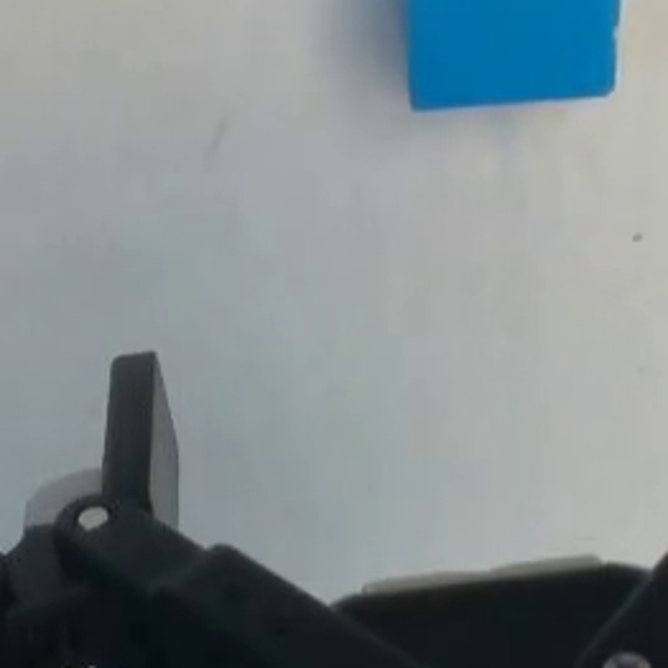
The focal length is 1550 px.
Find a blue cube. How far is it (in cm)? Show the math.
Pixel: (513, 16)
Edges: (404, 20), (618, 20)
Size in the image = 618 − 404 = 214 px
Real size ≈ 4.9 cm
Distance from the camera = focal length × real size ÷ size in the image = 1550 × 4.9 ÷ 214 = 35.5 cm
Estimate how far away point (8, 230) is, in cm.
45.8
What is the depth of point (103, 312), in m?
0.475
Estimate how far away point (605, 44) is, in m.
0.361
